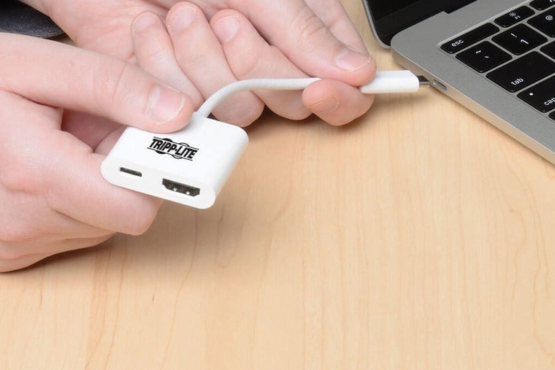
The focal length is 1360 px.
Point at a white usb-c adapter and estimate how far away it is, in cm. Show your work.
Pixel: (208, 144)
Edge pixels: (109, 182), (410, 72)
Apparent size = sqrt((410 - 109)^2 + (182 - 72)^2) = 320 px
True size ≈ 12.3 cm
Distance from the camera = focal length * true size / apparent size = 1360 * 12.3 / 320 = 52.3 cm
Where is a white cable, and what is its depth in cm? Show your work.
Pixel: (372, 87)
Edge pixels: (199, 106), (418, 80)
Apparent size = sqrt((418 - 199)^2 + (106 - 80)^2) = 221 px
True size ≈ 9.9 cm
Distance from the camera = focal length * true size / apparent size = 1360 * 9.9 / 221 = 60.9 cm
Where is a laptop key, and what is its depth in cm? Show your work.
Pixel: (469, 38)
Edge pixels: (443, 49), (496, 26)
Apparent size = sqrt((496 - 443)^2 + (49 - 26)^2) = 58 px
True size ≈ 2.7 cm
Distance from the camera = focal length * true size / apparent size = 1360 * 2.7 / 58 = 63.3 cm
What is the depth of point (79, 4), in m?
0.667
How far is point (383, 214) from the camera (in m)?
0.574
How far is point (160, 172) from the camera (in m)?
0.514
